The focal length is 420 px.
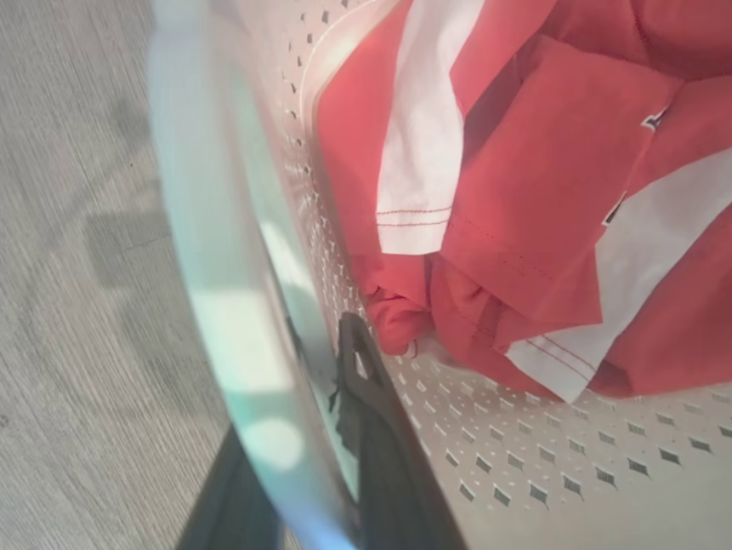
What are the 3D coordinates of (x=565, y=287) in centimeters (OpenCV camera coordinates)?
(7.3, 0.4, 15.9)

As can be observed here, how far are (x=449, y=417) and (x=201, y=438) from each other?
0.628 feet

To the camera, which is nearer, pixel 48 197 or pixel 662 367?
pixel 662 367

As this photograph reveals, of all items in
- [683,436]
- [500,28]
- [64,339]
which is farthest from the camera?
[64,339]

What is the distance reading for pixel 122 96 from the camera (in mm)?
226

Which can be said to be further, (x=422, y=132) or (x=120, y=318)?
(x=120, y=318)

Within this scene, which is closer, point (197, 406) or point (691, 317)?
point (691, 317)

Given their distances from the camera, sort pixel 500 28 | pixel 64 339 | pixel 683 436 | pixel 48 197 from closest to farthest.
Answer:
pixel 500 28, pixel 683 436, pixel 48 197, pixel 64 339

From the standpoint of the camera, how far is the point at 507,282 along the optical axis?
0.526 feet

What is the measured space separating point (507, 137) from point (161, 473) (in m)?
0.30

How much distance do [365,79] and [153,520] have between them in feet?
1.08

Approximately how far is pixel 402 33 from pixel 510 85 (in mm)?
42

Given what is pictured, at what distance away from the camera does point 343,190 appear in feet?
0.53

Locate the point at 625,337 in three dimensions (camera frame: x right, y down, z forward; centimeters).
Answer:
(10.3, 2.5, 17.2)

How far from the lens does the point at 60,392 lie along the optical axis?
10.22 inches

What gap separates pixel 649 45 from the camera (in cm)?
14.4

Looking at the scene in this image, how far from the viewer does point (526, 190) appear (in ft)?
0.49

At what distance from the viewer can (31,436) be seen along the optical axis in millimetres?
262

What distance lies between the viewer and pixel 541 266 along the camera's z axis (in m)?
0.15

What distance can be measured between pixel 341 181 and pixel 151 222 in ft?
0.49

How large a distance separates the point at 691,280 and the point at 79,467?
0.37m

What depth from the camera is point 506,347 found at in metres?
0.17

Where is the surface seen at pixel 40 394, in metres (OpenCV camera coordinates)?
(-0.216, 0.080, 0.257)
